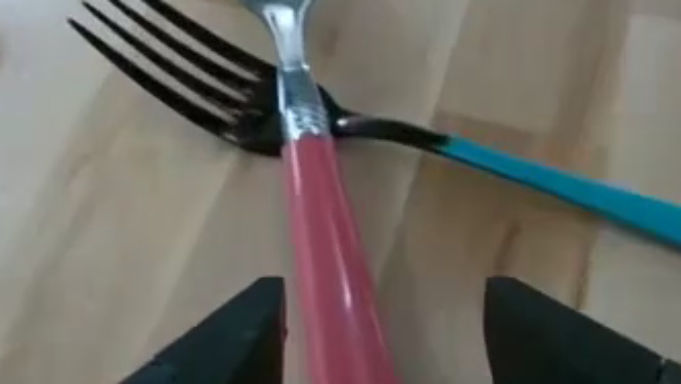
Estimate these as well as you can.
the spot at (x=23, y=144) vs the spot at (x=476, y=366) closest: The spot at (x=476, y=366)
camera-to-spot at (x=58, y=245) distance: 15.5cm
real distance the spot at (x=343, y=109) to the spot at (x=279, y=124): 1.7cm
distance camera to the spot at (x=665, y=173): 16.1cm
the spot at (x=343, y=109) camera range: 16.9cm
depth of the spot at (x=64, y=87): 17.9cm
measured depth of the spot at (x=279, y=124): 16.4cm
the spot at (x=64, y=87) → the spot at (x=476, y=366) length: 12.8cm
